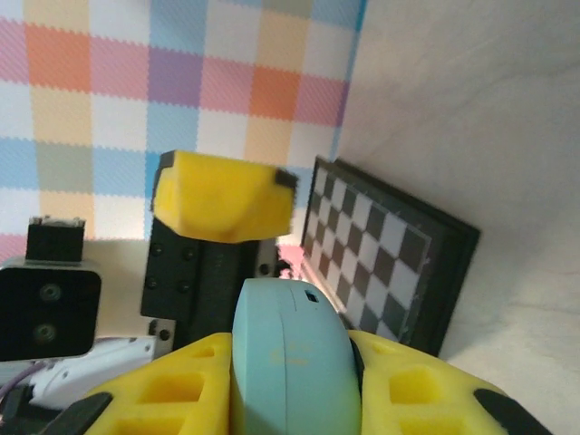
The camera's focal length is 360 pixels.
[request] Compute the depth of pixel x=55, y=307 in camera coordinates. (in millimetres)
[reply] It's roughly 154 mm from the lens.
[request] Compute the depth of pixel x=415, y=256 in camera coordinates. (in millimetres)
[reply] It's roughly 360 mm from the lens.
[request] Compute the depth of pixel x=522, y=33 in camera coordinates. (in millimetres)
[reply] It's roughly 303 mm from the lens.
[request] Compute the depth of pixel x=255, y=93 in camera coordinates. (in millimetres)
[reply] It's roughly 642 mm from the lens.
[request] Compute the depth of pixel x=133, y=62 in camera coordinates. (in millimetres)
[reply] It's roughly 578 mm from the lens.
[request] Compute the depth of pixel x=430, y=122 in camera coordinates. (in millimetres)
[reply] It's roughly 410 mm from the lens.
